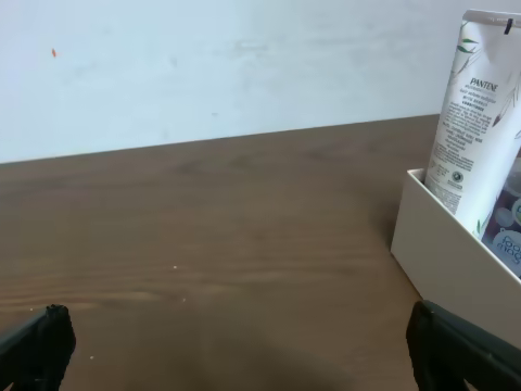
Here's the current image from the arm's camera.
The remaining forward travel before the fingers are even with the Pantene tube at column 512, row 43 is 15 centimeters.
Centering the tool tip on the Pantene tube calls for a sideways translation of 16 centimeters to the right.
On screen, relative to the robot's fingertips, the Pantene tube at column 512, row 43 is higher.
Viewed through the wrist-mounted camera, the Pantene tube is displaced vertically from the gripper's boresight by 6 centimeters up.
